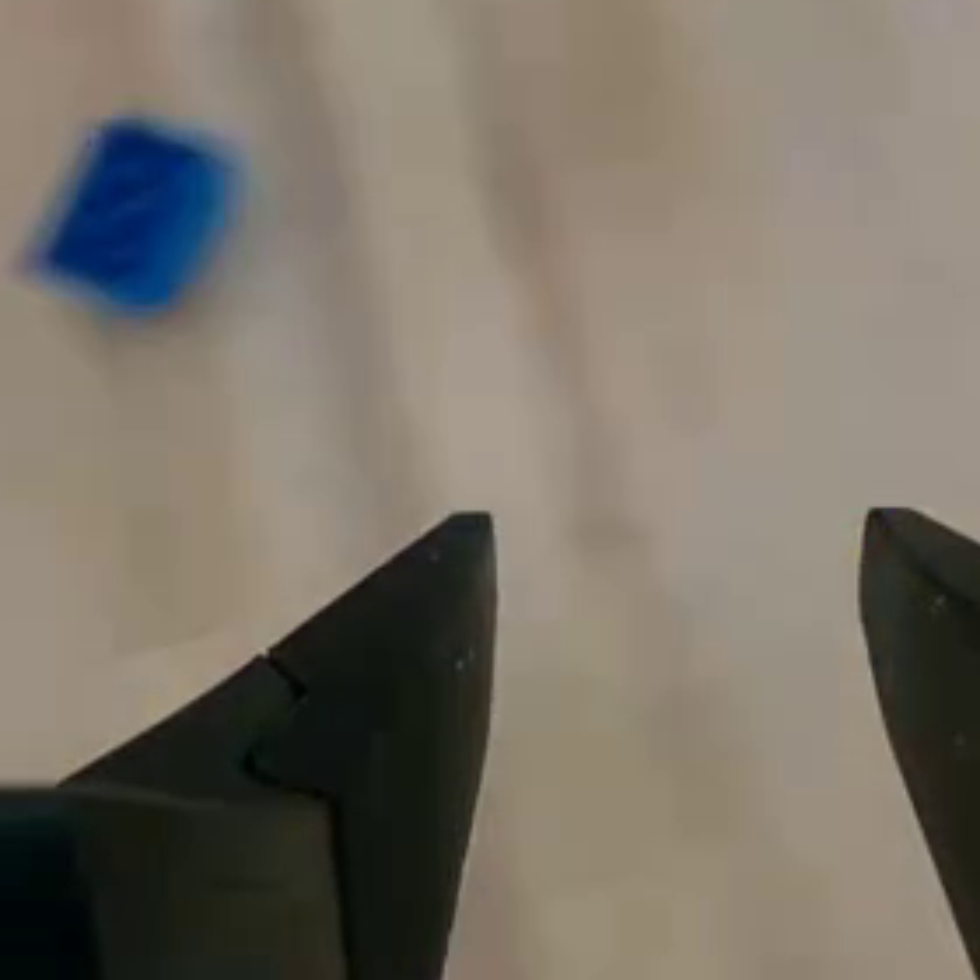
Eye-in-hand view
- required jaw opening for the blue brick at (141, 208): 4.0 centimeters
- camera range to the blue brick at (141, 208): 29.0 centimeters
